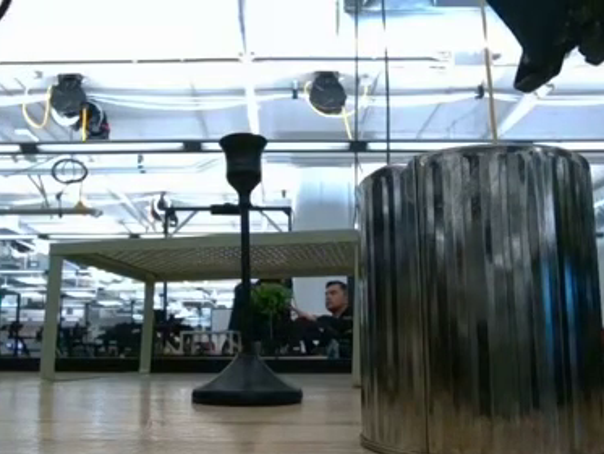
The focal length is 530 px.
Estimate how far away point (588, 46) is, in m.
0.38
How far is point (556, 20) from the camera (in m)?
0.38
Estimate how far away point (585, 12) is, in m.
0.37
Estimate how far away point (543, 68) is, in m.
0.41
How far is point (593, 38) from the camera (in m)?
0.38
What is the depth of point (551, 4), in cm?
38.2
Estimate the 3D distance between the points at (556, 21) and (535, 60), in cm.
5.3
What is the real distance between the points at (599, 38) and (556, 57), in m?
0.05
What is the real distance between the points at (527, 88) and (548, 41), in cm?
5.6
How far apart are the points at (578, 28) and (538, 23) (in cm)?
2.9
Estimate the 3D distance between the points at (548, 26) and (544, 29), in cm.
0.4
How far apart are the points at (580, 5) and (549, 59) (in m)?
0.05
